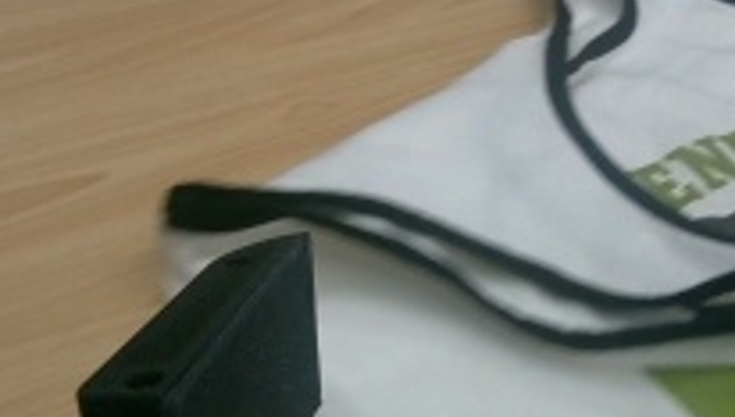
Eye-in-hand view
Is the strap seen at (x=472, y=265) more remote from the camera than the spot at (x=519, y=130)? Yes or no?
No

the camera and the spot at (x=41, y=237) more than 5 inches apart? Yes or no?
Yes

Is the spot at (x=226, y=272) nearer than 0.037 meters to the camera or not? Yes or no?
No

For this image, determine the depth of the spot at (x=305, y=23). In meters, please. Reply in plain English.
From the lens, the spot at (x=305, y=23) is about 0.35 meters away.

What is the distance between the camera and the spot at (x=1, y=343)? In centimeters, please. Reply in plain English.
From where the picture was taken, the spot at (x=1, y=343) is about 21 centimeters away.

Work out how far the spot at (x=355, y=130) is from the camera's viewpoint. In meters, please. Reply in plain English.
In this image, the depth of the spot at (x=355, y=130) is roughly 0.29 meters.

